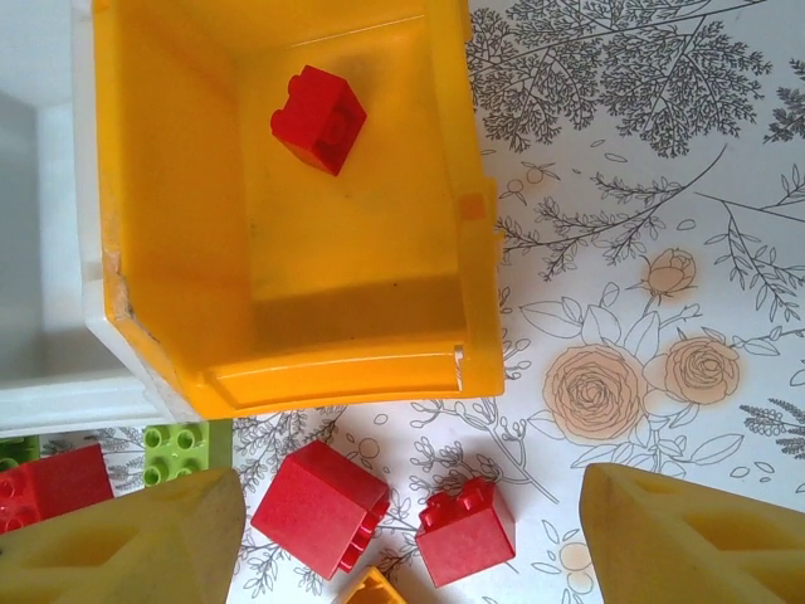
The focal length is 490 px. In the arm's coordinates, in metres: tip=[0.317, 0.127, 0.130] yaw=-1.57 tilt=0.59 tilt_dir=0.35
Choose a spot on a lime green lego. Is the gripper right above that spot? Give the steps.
Lime green lego: at (180, 449)
Where the gripper would land: (471, 415)
Offset right in the image ≈ -0.121 m
Offset up in the image ≈ -0.013 m
Image right, in the arm's axes = (cos(yaw), sin(yaw)) = (cos(-1.57), sin(-1.57)) = (0.001, -1.000)
Image up, in the arm's axes = (-sin(yaw), cos(yaw)) = (1.000, 0.001)
Move = offset right * image right + offset up * image up = -0.121 * (0.001, -1.000) + (-0.013) * (1.000, 0.001) = (-0.013, 0.121) m
New position = tip + move = (0.317, 0.127) + (-0.013, 0.121) = (0.304, 0.248) m
Length of the move = sqrt((-0.013)^2 + 0.121^2) = 0.122 m
Lined up (within 0.02 m)? 0.122 >= 0.02, so no
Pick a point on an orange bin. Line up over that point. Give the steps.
Orange bin: at (274, 283)
Where the gripper would land: (471, 415)
Offset right in the image ≈ -0.087 m
Offset up in the image ≈ 0.059 m
Image right, in the arm's axes = (cos(yaw), sin(yaw)) = (cos(-1.57), sin(-1.57)) = (0.001, -1.000)
Image up, in the arm's axes = (-sin(yaw), cos(yaw)) = (1.000, 0.001)
Move = offset right * image right + offset up * image up = -0.087 * (0.001, -1.000) + 0.059 * (1.000, 0.001) = (0.059, 0.087) m
New position = tip + move = (0.317, 0.127) + (0.059, 0.087) = (0.376, 0.214) m
Length of the move = sqrt(0.059^2 + 0.087^2) = 0.105 m
Lined up before the move (within 0.02 m)? 0.105 >= 0.02, so no
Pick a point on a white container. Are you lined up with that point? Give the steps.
White container: at (63, 380)
Where the gripper would land: (471, 415)
Offset right in the image ≈ -0.163 m
Offset up in the image ≈ 0.017 m
Image right, in the arm's axes = (cos(yaw), sin(yaw)) = (cos(-1.57), sin(-1.57)) = (0.001, -1.000)
Image up, in the arm's axes = (-sin(yaw), cos(yaw)) = (1.000, 0.001)
Move = offset right * image right + offset up * image up = -0.163 * (0.001, -1.000) + 0.017 * (1.000, 0.001) = (0.017, 0.163) m
New position = tip + move = (0.317, 0.127) + (0.017, 0.163) = (0.334, 0.290) m
Length of the move = sqrt(0.017^2 + 0.163^2) = 0.164 m
Lined up (within 0.02 m)? 0.164 >= 0.02, so no
